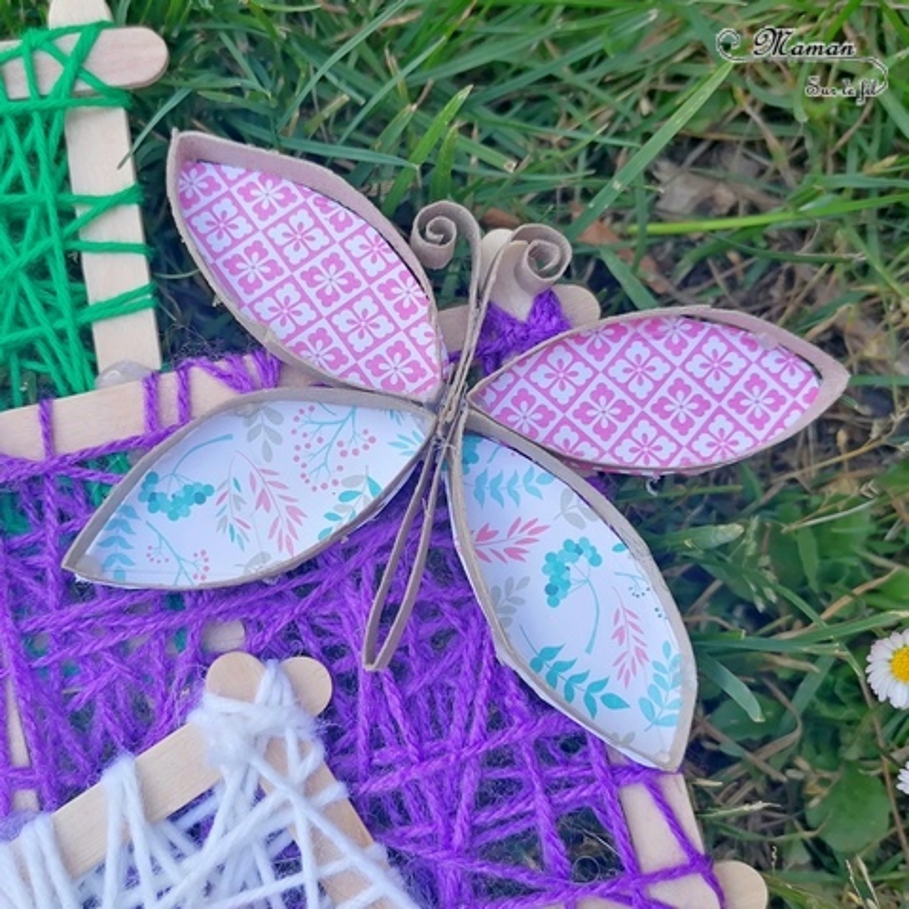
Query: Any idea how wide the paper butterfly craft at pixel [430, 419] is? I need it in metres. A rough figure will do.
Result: roughly 0.11 m
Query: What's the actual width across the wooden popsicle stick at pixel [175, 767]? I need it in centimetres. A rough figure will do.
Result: 1 cm or so.
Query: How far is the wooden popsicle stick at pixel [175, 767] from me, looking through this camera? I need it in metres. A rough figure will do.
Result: 0.27 m from the camera.
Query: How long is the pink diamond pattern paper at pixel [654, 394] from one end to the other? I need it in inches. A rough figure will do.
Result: Maybe 2 in.
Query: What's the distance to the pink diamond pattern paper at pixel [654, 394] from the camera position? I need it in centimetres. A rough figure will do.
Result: Maybe 28 cm.
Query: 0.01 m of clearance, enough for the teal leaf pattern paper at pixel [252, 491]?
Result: No.
